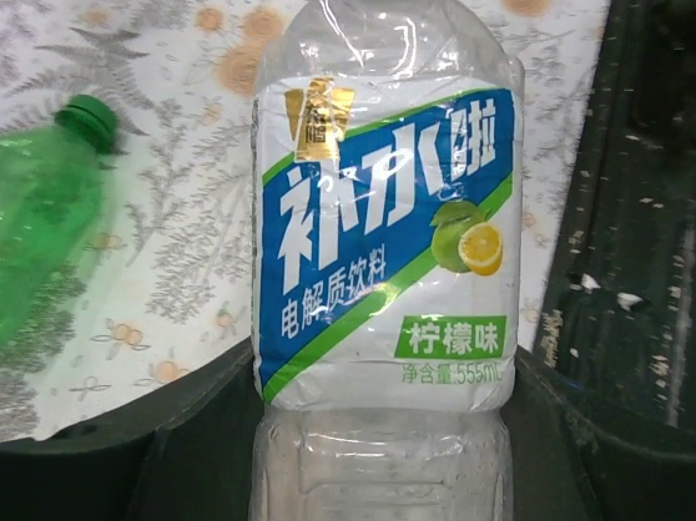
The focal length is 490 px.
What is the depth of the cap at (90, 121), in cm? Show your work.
True span ≈ 2.5 cm
Opposite edges: (81, 135), (103, 102)
Span in the image = √((103 - 81)² + (135 - 102)²) = 40 px
Depth = focal length · true span / span in the image = 490 · 2.5 / 40 = 30.6 cm
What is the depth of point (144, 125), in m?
0.32
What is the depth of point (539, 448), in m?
0.10
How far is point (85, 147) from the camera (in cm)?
29.3
